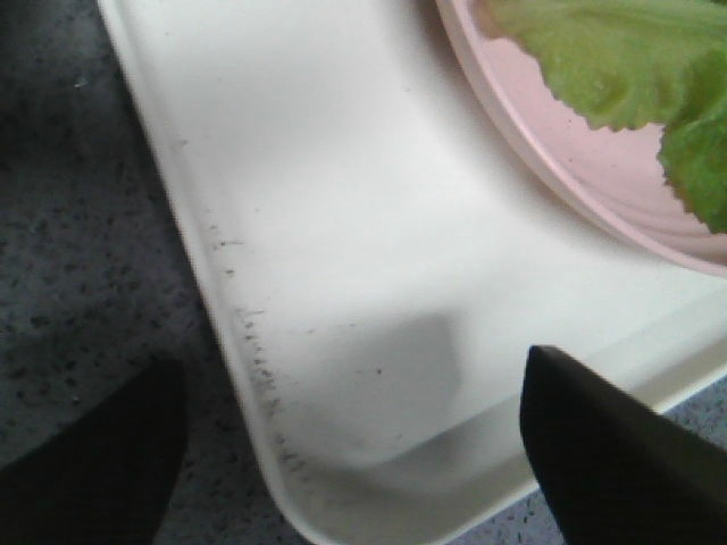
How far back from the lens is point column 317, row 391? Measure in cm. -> about 13.4 cm
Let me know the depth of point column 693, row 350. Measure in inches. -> about 6.5 in
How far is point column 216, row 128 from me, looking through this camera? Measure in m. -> about 0.129 m
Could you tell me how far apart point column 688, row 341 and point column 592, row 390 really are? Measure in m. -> about 0.091 m
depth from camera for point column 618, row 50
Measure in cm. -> about 15.1 cm
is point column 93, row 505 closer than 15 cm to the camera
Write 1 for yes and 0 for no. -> 1
